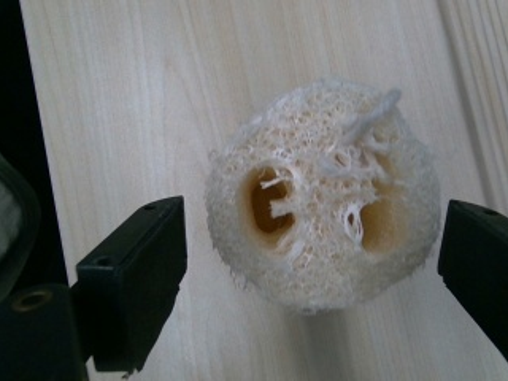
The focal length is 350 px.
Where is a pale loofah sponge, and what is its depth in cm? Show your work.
Pixel: (323, 194)
Opposite edges: (275, 102), (367, 298)
Span in pixels = sqrt((367 - 275)**2 + (298 - 102)**2) = 217 px
Actual span ~ 5.6 cm
Depth = focal length * actual span / span in pixels = 350 * 5.6 / 217 = 9.0 cm
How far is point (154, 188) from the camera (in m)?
0.172
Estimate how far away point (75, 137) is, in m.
0.175
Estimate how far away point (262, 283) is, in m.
0.092
